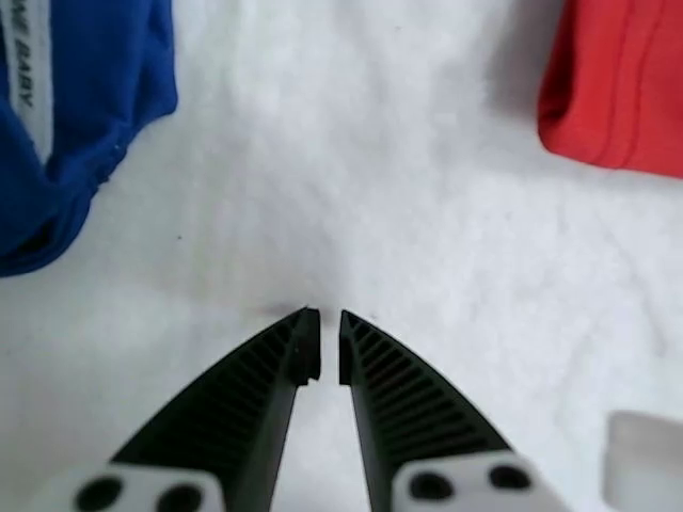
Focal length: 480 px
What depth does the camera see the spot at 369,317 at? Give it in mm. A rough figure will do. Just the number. 129
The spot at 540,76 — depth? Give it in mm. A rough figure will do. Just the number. 109
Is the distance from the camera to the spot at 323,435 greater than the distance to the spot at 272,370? yes
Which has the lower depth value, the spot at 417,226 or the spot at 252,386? spot at 252,386
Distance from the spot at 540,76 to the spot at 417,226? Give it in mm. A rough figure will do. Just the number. 43
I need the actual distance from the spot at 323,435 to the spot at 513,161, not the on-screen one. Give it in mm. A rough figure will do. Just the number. 92
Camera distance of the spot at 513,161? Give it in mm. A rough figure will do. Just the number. 115
